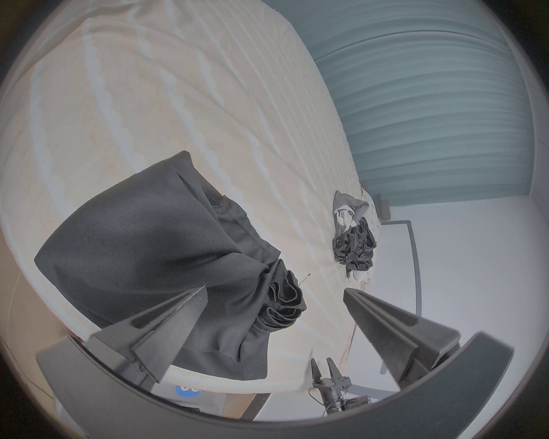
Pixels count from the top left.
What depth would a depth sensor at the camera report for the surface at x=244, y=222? 176 mm
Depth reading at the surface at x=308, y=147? 391 mm
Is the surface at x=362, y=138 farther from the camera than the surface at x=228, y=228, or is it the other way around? The surface at x=362, y=138
